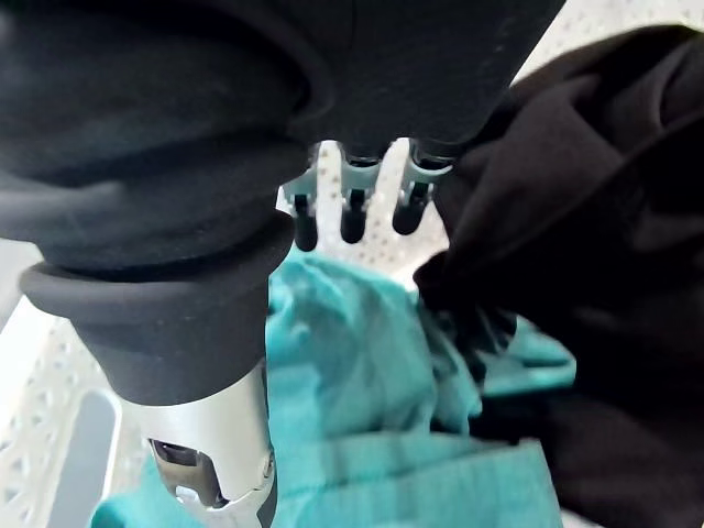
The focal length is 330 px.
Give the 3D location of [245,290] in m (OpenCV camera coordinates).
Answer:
(-0.017, 0.002, 0.059)

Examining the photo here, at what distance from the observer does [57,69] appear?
1.31 inches

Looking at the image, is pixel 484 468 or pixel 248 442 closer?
pixel 248 442

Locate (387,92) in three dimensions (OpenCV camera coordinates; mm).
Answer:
(8, -34, 62)

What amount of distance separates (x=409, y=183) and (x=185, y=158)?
0.113 metres

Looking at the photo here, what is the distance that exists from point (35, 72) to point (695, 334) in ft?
0.629

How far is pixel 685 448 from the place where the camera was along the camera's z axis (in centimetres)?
11.8

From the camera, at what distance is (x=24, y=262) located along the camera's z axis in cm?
17.2

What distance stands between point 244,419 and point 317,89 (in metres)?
0.071

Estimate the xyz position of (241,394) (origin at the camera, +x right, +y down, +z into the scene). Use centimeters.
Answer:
(-2.3, 2.6, 7.4)

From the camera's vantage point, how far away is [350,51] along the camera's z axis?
5.2 cm

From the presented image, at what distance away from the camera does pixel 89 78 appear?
0.113ft

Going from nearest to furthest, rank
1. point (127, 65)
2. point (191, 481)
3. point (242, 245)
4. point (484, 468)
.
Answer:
point (127, 65), point (242, 245), point (191, 481), point (484, 468)

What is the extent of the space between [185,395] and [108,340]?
1.8cm

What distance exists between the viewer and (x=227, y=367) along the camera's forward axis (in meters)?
0.068

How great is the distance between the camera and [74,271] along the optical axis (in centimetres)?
5.2

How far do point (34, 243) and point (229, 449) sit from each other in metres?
0.059

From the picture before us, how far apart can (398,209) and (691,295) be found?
120mm

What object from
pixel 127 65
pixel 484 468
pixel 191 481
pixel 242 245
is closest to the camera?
pixel 127 65

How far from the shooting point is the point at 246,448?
0.083 metres

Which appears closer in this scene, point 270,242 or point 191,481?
point 270,242

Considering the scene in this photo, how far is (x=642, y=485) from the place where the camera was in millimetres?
120

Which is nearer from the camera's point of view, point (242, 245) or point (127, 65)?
point (127, 65)
